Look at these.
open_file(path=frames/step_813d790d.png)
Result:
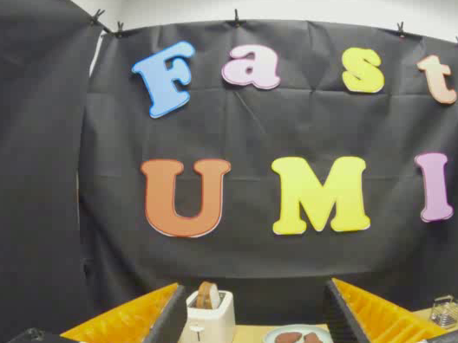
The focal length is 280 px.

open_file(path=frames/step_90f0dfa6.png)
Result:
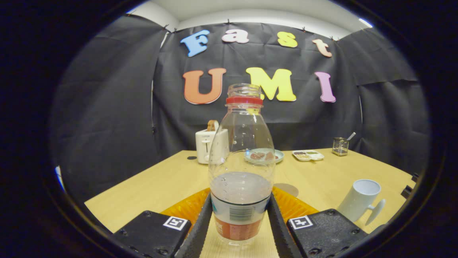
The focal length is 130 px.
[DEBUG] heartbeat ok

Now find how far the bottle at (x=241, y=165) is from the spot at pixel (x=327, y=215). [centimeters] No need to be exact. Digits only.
8
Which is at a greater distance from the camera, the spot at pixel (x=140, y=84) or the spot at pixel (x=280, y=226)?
spot at pixel (x=140, y=84)
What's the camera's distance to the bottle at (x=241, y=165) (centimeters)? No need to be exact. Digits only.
9
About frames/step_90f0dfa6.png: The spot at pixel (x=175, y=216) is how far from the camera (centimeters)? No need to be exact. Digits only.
7
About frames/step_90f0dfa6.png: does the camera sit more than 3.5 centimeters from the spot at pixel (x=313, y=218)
yes
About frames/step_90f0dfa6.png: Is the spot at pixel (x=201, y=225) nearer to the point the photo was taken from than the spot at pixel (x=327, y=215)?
no
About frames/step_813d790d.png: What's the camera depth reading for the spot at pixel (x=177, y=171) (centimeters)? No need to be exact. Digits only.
100
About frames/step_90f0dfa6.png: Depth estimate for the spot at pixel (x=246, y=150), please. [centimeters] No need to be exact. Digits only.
10
